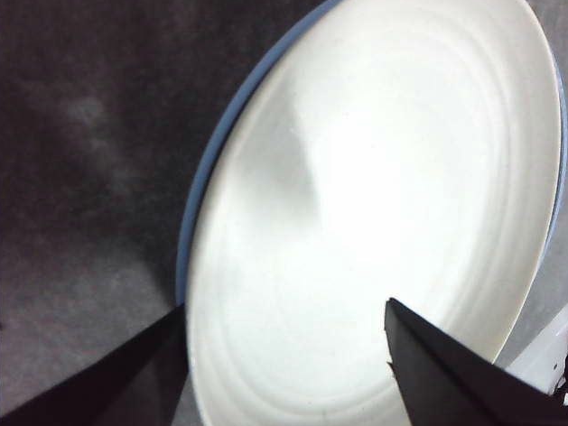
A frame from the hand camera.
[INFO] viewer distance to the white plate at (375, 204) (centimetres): 16.7
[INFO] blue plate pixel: (189, 212)
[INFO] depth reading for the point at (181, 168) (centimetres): 13.7
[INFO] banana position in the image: no banana visible
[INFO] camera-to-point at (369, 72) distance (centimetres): 13.4
